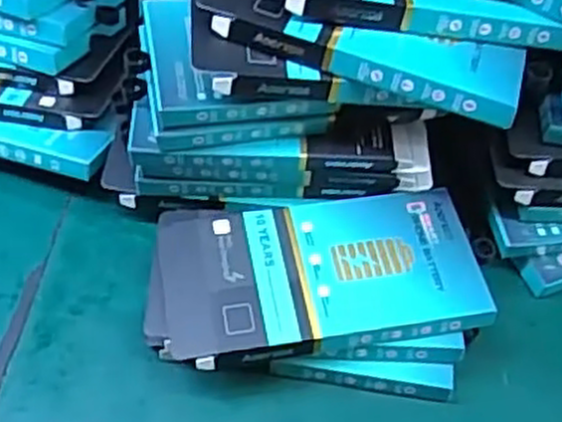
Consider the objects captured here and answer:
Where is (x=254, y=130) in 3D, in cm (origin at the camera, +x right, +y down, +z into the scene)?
(-1.3, -3.9, 38.7)

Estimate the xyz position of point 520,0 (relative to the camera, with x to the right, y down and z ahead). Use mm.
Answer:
(111, -98, 367)

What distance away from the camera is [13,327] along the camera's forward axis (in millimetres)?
395

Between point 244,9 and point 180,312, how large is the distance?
0.466 feet

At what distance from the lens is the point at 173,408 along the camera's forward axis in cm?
37.2

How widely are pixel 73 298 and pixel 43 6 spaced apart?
160 mm

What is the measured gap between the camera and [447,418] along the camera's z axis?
376 millimetres

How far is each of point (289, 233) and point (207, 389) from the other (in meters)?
0.085

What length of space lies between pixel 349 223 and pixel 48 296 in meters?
0.160

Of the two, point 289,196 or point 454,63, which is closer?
point 454,63

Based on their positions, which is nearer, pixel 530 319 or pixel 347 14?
pixel 347 14

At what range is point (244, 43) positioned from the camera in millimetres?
363

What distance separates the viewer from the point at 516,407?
385 mm

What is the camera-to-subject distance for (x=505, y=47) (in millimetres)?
371

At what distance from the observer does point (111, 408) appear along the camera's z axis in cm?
37.1

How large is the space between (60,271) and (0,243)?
0.038 m

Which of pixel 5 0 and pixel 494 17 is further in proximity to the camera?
pixel 5 0

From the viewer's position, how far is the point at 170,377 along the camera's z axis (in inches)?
15.02

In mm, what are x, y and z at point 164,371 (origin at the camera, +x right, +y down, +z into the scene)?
(-57, 78, 384)

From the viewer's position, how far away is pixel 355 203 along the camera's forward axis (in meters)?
0.404

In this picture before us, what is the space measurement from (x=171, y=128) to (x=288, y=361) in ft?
0.413
